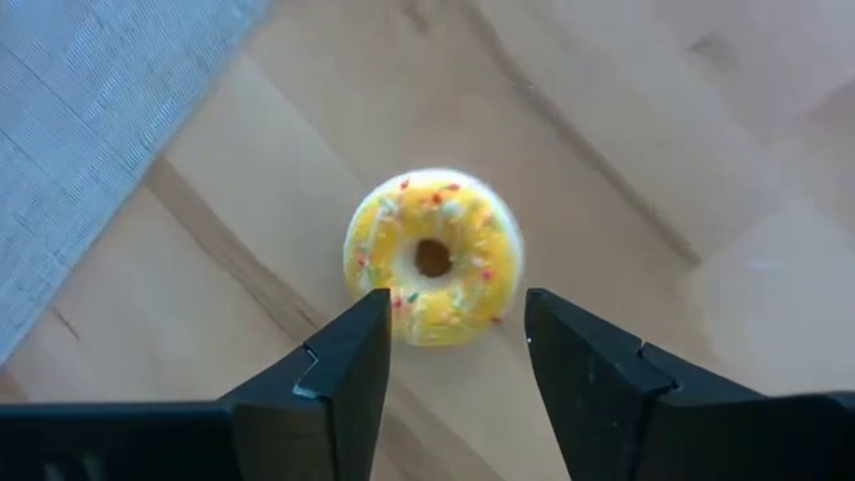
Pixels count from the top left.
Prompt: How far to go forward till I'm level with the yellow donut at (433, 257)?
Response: 20 millimetres.

